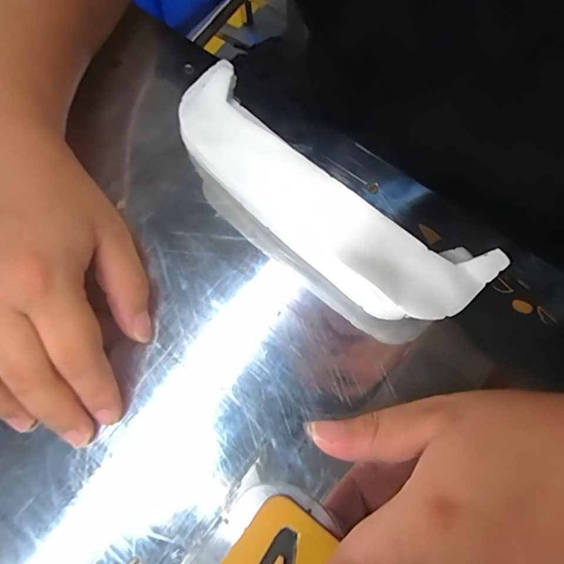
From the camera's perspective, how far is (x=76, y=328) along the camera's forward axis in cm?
20.3

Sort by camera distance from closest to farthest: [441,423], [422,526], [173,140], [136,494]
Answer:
1. [422,526]
2. [441,423]
3. [136,494]
4. [173,140]

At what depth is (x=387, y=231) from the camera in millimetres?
228

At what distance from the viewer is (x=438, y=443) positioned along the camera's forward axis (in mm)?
178

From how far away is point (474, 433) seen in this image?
0.173 m

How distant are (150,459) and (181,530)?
0.129 ft

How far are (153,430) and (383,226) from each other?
0.169 meters

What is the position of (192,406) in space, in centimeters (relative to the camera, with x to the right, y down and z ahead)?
(-5.1, 7.1, 24.2)

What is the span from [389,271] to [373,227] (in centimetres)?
2.6

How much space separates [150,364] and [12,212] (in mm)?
105

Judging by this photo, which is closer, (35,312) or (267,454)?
(35,312)

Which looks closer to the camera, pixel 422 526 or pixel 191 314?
pixel 422 526

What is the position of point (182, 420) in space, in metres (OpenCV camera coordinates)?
(-0.056, 0.077, 0.239)

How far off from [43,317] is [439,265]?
19.4 centimetres

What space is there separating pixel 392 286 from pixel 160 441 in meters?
0.151

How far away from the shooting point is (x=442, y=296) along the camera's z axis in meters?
0.216

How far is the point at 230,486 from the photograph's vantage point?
0.227 metres

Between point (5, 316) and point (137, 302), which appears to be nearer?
point (5, 316)

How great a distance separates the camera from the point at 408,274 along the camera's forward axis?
0.720 feet

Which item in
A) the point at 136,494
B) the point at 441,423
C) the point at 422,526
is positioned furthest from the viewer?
the point at 136,494

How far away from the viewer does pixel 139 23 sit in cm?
32.3

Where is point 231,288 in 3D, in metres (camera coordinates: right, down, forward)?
(-0.031, 0.004, 0.261)

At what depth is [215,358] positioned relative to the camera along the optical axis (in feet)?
0.822
